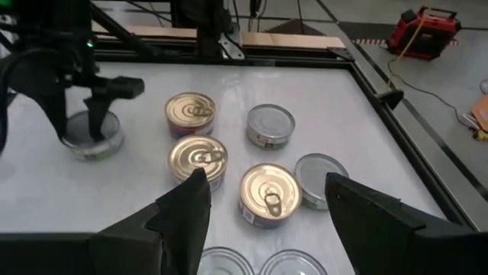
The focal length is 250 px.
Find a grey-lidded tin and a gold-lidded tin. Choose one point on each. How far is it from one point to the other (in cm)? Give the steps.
Grey-lidded tin: at (270, 129), depth ≈ 42.6 cm
Gold-lidded tin: at (270, 198), depth ≈ 32.9 cm
Offset in the image plane ≈ 9.6 cm
Depth offset = 42.6 - 32.9 = 9.7 cm
Total distance = √(offset in the image plane² + depth offset²) = √(9.6² + 9.7²) = 13.6 cm
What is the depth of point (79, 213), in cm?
32.7
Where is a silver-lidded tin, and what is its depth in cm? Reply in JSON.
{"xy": [88, 150], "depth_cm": 36.0}
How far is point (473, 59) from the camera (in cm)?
266.9
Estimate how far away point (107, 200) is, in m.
0.343
